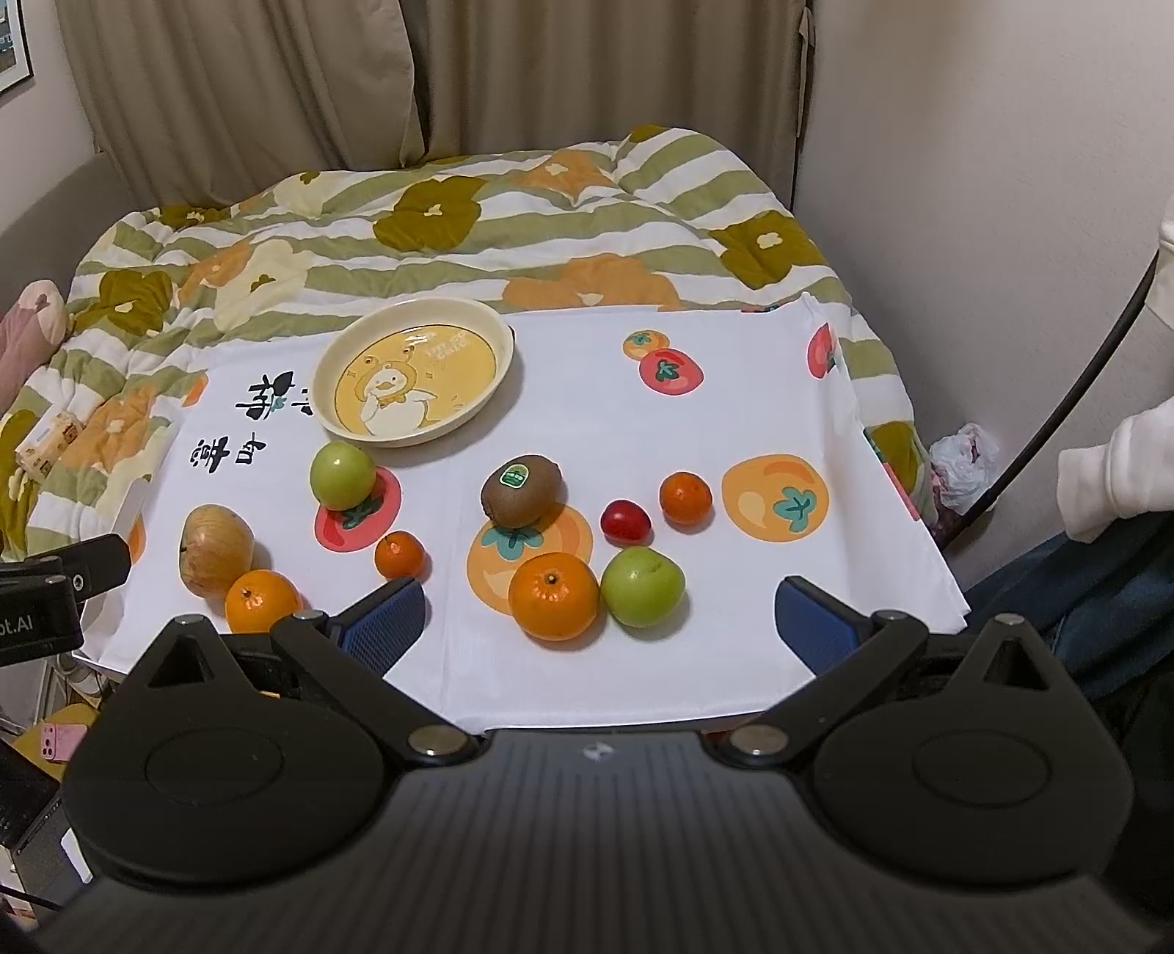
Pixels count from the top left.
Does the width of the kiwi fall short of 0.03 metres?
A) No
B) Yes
A
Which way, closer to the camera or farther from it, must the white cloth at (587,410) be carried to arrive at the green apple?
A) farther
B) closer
B
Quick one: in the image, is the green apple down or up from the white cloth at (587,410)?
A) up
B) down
B
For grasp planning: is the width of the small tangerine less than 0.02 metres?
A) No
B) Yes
A
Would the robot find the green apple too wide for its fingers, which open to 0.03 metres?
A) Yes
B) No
A
